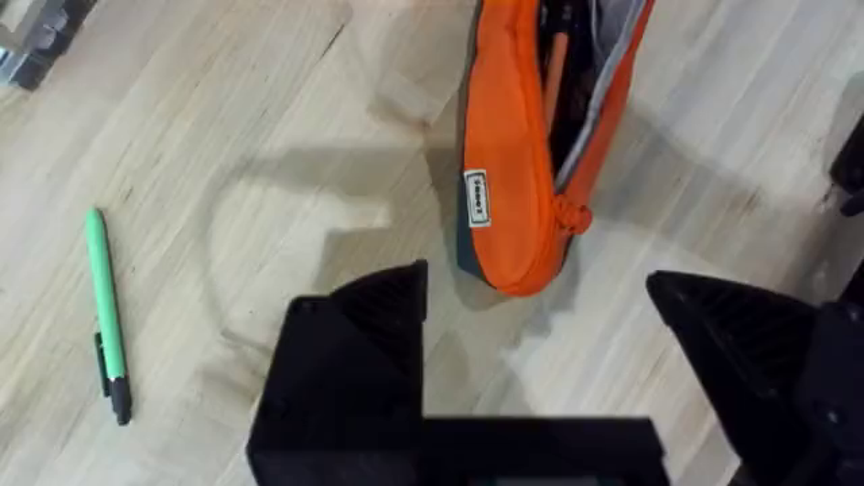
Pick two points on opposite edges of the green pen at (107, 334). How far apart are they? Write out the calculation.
True size ~ 14.3 cm
Edge pixels: (89, 210), (121, 424)
Size in pixels = sqrt((121 - 89)**2 + (424 - 210)**2) = 216 px
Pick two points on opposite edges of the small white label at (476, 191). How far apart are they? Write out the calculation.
True size ~ 3.8 cm
Edge pixels: (475, 170), (480, 226)
Size in pixels = sqrt((480 - 475)**2 + (226 - 170)**2) = 56 px
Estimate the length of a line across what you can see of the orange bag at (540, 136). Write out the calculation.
True size ~ 9.5 cm
Edge pixels: (465, 116), (605, 153)
Size in pixels = sqrt((605 - 465)**2 + (153 - 116)**2) = 145 px
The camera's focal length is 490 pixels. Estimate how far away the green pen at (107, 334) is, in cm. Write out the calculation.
Distance = focal length * true size / size in pixels = 490 * 14.3 / 216 = 32.4 cm
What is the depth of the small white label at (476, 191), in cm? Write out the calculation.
Distance = focal length * true size / size in pixels = 490 * 3.8 / 56 = 33.2 cm
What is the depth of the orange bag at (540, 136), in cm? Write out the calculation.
Distance = focal length * true size / size in pixels = 490 * 9.5 / 145 = 32.1 cm
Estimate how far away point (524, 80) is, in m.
0.298
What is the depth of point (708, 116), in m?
0.388
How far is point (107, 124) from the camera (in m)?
0.329
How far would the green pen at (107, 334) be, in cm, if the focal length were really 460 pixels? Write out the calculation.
Distance = focal length * true size / size in pixels = 460 * 14.3 / 216 = 30.5 cm
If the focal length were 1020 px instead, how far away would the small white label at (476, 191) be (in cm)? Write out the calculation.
Distance = focal length * true size / size in pixels = 1020 * 3.8 / 56 = 69.2 cm
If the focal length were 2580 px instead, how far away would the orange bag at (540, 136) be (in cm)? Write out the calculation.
Distance = focal length * true size / size in pixels = 2580 * 9.5 / 145 = 169.0 cm
